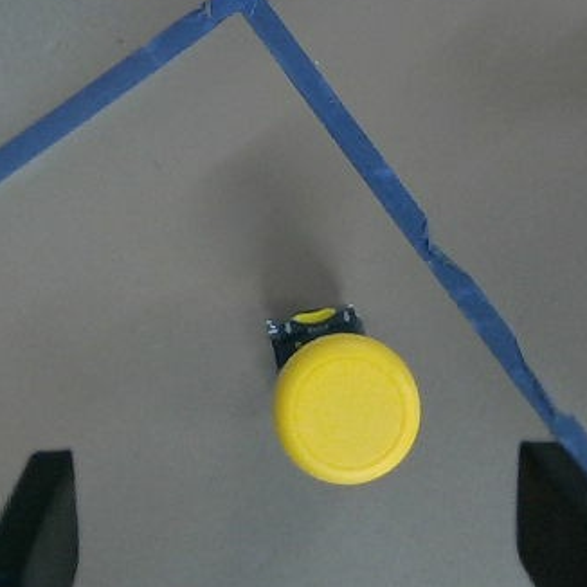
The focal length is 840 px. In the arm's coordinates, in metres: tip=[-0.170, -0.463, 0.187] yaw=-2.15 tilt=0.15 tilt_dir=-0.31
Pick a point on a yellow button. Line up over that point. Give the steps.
Yellow button: pixel (348, 404)
Spot straight below the gripper: (284, 371)
Offset right in the picture ~ 0.020 m
Offset up in the picture ~ -0.010 m
Picture right, in the arm's axes = (cos(yaw), sin(yaw)) = (cos(-2.15), sin(-2.15)) = (-0.547, -0.837)
Picture up, in the arm's axes = (-sin(yaw), cos(yaw)) = (0.837, -0.547)
Move = offset right * picture right + offset up * picture up = 0.020 * (-0.547, -0.837) + (-0.010) * (0.837, -0.547) = (-0.019, -0.011) m
Goal = tip + move = (-0.170, -0.463) + (-0.019, -0.011) = (-0.189, -0.474) m
Length of the move = sqrt((-0.019)**2 + (-0.011)**2) = 0.022 m
Lined up before the move (within 0.02 m)? 0.022 >= 0.02, so no
